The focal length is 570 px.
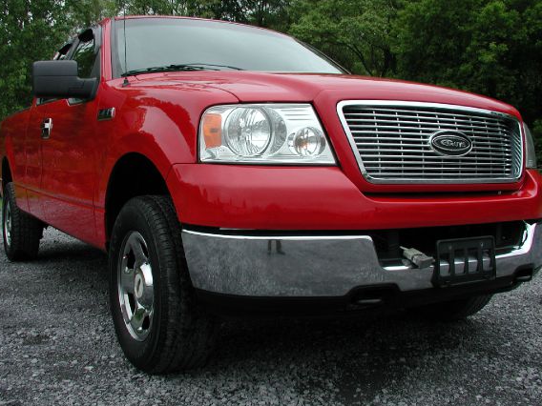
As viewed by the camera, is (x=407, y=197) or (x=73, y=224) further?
(x=73, y=224)

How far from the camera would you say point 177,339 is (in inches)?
89.9

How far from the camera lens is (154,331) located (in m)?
2.33

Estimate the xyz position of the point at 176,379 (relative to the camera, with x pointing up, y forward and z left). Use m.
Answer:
(-0.76, 2.43, 0.41)

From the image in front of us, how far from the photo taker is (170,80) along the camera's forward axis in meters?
2.65

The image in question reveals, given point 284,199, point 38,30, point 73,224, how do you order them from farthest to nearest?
point 38,30
point 73,224
point 284,199

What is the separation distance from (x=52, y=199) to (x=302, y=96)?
2280 mm

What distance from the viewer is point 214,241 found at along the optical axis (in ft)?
6.63

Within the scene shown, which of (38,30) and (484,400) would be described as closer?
(484,400)

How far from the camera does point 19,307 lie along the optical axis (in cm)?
358

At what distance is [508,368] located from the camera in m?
2.62

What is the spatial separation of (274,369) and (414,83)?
4.81ft

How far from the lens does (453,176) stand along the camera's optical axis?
229cm

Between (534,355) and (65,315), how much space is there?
2599 mm

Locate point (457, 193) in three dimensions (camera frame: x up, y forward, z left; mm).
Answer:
(37, 2321, -763)

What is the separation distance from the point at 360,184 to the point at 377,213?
0.41 feet

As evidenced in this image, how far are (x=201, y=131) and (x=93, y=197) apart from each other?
115cm

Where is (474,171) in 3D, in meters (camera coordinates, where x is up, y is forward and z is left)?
(0.13, 2.37, -0.85)

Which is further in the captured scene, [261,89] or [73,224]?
[73,224]

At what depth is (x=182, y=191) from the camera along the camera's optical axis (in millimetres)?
2117

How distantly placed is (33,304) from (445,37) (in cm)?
2245

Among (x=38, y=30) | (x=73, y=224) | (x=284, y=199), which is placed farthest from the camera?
(x=38, y=30)

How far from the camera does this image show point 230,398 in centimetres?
226
